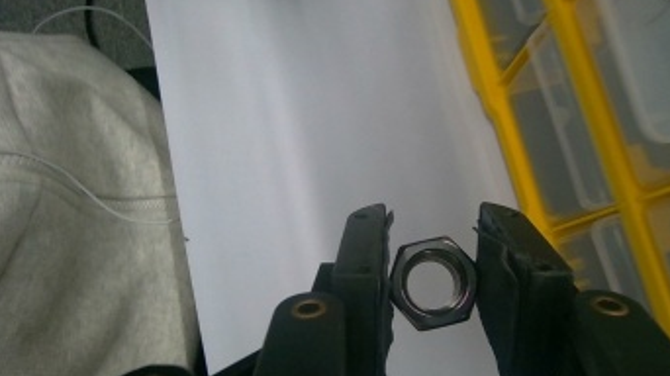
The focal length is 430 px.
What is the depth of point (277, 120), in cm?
32.7
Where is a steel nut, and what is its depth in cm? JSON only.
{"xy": [412, 251], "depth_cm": 9.4}
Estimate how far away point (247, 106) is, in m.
0.326
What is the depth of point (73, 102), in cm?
31.8
